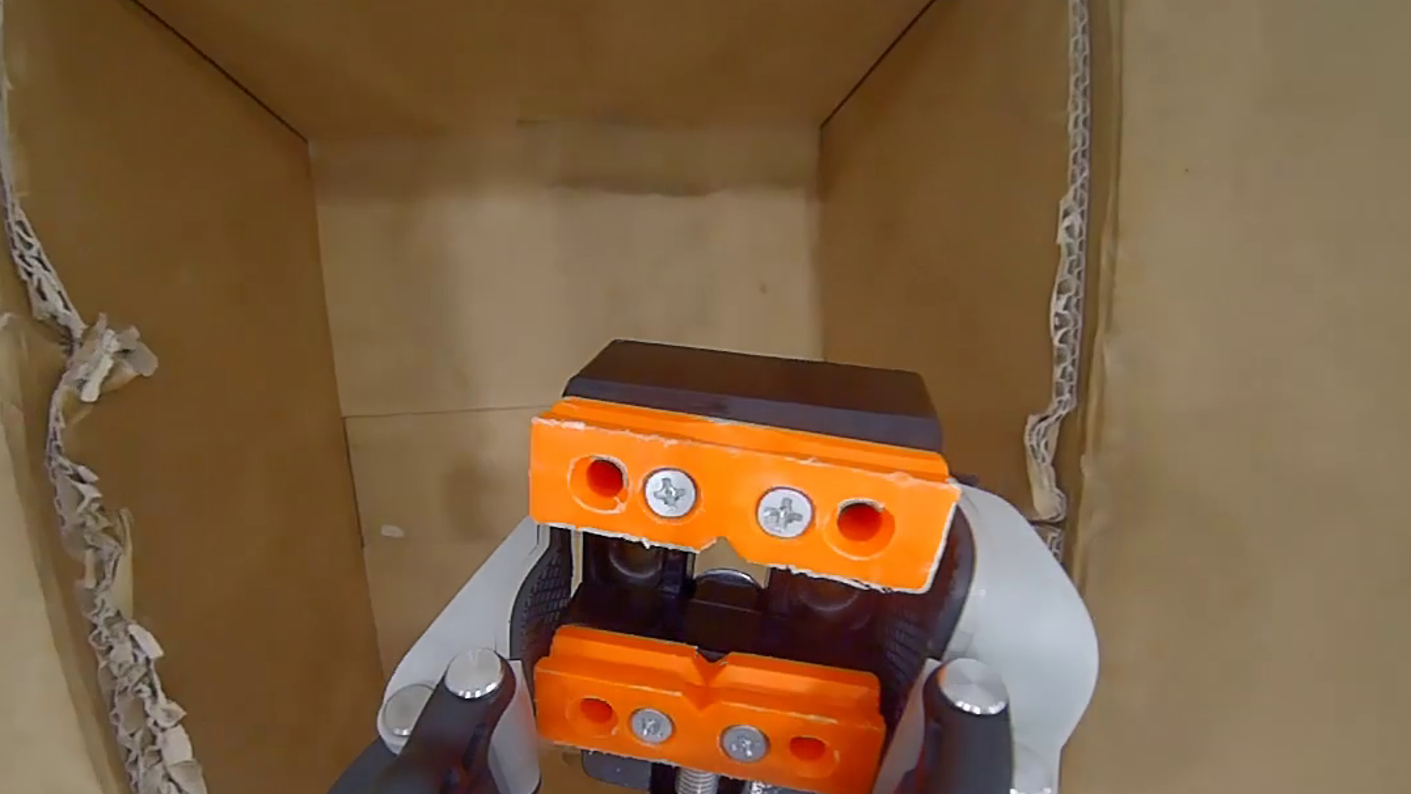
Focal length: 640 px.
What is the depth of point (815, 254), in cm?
28.3
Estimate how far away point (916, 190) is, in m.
0.198
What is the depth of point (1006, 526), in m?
0.096
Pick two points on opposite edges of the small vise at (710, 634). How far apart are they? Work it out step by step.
True size ≈ 6.1 cm
Edge pixels: (552, 634), (950, 634)
Size in pixels = 950 − 552 = 398 px
